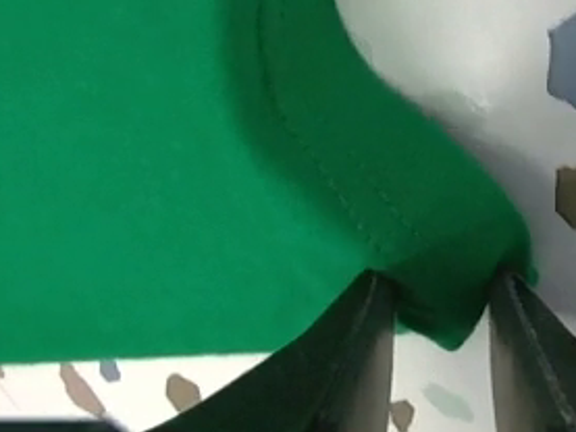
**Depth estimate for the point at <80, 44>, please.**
167 mm

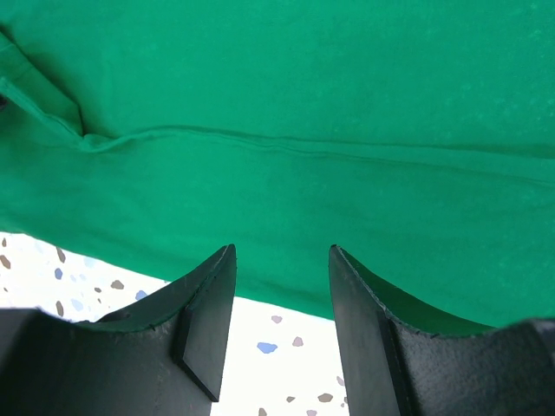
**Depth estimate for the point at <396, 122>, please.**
206 mm

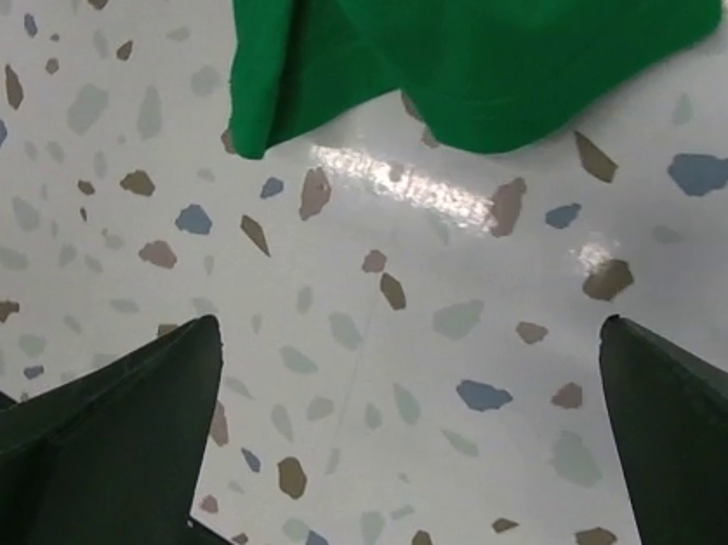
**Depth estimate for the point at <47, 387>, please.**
352 mm

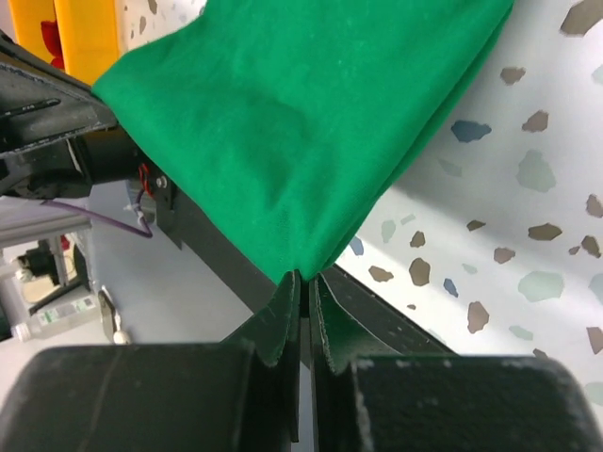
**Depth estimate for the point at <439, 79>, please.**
160 mm

